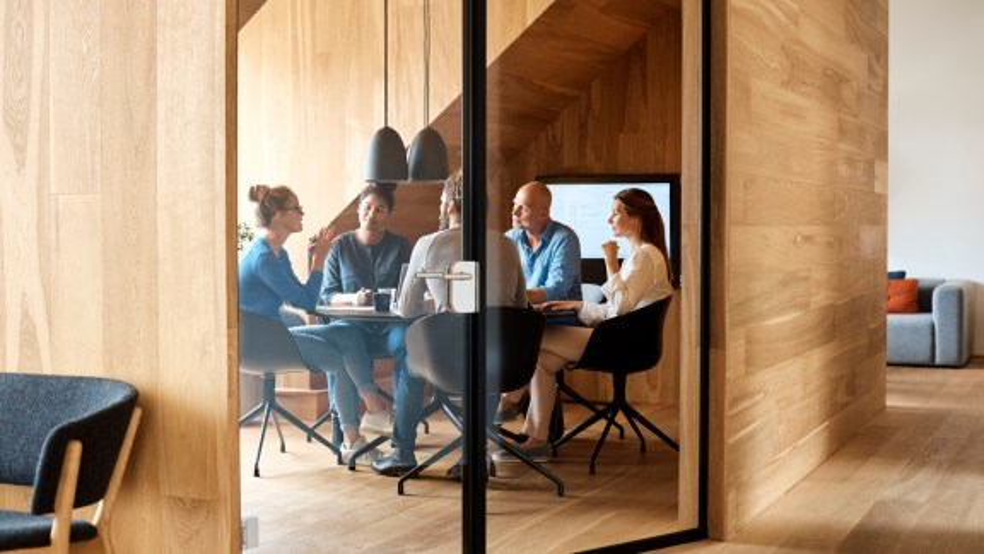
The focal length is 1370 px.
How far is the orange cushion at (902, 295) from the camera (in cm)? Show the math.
Edges: (902, 278), (902, 313)
True size ≈ 29.3 cm
Size in the image = 313 − 278 = 35 px
Distance from the camera = focal length × true size / size in the image = 1370 × 29.3 / 35 = 1146.9 cm
